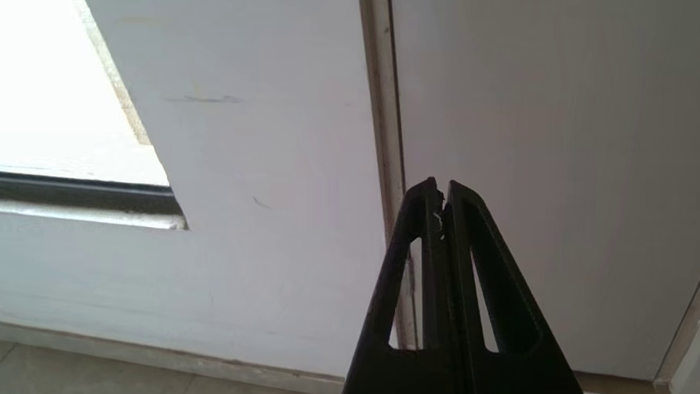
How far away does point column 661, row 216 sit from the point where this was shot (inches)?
Approx. 28.9in
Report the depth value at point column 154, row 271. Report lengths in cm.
Approx. 113.1cm
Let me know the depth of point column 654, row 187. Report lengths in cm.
Approx. 71.0cm
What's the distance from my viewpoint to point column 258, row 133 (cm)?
Approx. 82.0cm
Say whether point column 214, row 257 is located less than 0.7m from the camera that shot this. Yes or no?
No
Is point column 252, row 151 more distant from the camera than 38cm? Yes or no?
Yes
